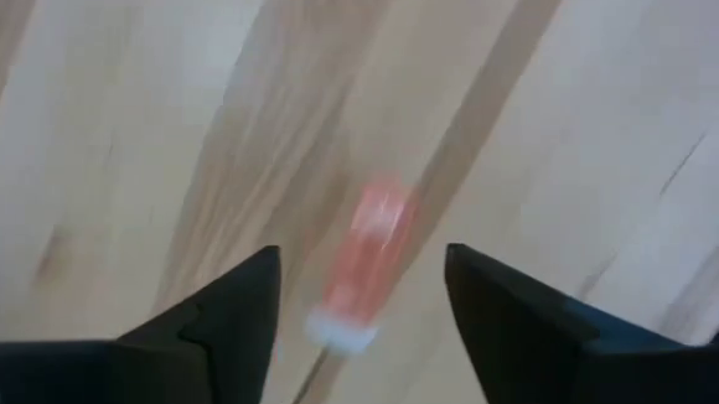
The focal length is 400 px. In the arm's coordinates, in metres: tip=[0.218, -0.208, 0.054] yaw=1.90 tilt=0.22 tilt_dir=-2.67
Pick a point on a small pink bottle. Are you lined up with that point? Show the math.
Small pink bottle: pixel (362, 264)
Going straight down, the gripper lands at: (355, 219)
Offset right in the image ≈ 0.003 m
Offset up in the image ≈ -0.020 m
Image right, in the arm's axes = (cos(yaw), sin(yaw)) = (cos(1.90), sin(1.90)) = (-0.323, 0.946)
Image up, in the arm's axes = (-sin(yaw), cos(yaw)) = (-0.946, -0.323)
Move = offset right × image right + offset up × image up = 0.003 × (-0.323, 0.946) + (-0.020) × (-0.946, -0.323) = (0.018, 0.009) m
New position = tip + move = (0.218, -0.208) + (0.018, 0.009) = (0.236, -0.199) m
Distance to move = √(0.018² + 0.009²) = 0.02012 m
Lined up (within 0.02 m)? 0.02012 ≥ 0.02, so no
